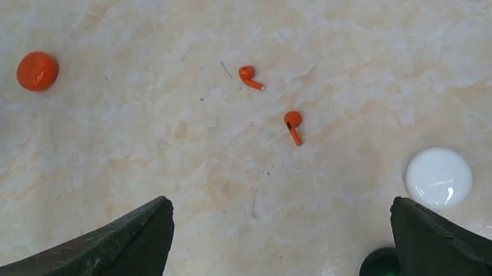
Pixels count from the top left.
Prompt: Is the gripper going to be short of the white disc at column 438, row 175 even after moving 6.3cm in the direction it points?
A) Yes
B) No
Response: A) Yes

Prompt: In the left-right direction, how far is the white disc at column 438, row 175 from the fingers?
A) left by 11.5cm
B) right by 11.5cm
Response: B) right by 11.5cm

